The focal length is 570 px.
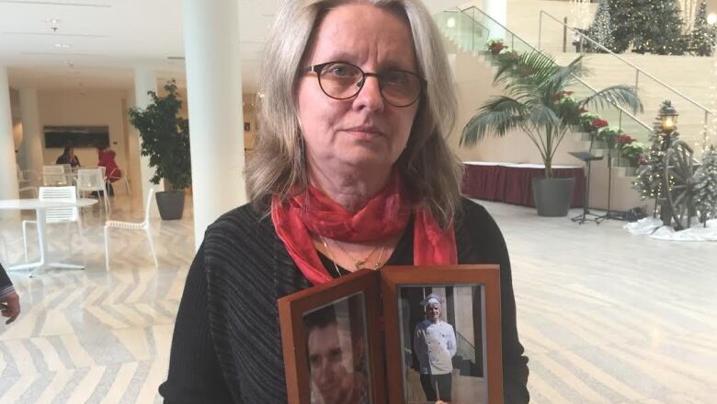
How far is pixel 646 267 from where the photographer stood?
5840 millimetres

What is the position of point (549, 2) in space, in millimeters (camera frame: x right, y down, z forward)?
(5750, -6014, 17078)

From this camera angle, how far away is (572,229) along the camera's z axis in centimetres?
834

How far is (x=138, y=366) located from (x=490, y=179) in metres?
10.1

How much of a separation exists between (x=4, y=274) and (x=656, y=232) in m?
7.73

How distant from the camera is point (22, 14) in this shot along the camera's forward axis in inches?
266

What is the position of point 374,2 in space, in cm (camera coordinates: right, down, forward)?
(2, -31, 88)

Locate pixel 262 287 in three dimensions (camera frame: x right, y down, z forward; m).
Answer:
(-0.16, 0.14, 0.92)

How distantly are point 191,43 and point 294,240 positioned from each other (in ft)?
13.3

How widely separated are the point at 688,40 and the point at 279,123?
17999mm

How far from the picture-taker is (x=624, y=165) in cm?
994

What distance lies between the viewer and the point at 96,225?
9648 mm

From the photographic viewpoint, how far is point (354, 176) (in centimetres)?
93

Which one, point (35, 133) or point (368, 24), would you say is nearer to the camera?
point (368, 24)

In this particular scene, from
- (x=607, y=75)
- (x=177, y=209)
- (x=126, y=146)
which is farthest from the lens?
(x=126, y=146)

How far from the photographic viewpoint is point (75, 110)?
20641 millimetres

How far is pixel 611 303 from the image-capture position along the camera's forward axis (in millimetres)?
4586

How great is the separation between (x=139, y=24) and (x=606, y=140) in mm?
7865

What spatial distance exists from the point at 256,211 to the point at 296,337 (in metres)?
0.35

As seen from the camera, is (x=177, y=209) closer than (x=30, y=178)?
Yes

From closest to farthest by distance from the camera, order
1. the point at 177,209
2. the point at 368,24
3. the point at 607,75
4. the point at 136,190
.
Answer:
the point at 368,24, the point at 177,209, the point at 607,75, the point at 136,190

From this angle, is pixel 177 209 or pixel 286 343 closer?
pixel 286 343

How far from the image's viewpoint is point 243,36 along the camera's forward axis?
8875 millimetres
